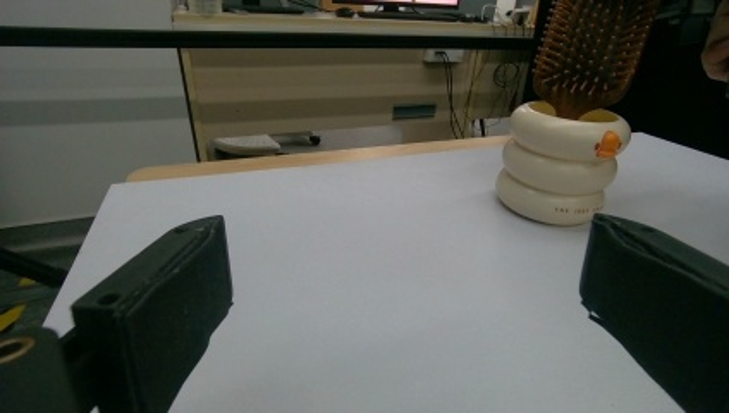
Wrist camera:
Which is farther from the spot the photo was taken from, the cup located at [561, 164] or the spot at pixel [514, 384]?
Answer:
Farther: the cup located at [561, 164]
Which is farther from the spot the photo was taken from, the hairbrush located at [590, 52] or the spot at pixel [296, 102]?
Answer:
Farther: the spot at pixel [296, 102]
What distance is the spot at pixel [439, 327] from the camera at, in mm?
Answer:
Maybe 235 millimeters.
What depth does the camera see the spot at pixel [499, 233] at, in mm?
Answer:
It's roughly 338 millimeters from the lens.
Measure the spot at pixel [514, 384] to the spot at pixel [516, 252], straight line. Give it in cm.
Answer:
They're about 13.4 centimeters apart.
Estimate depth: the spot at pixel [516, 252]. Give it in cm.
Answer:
That's 31.3 centimeters.
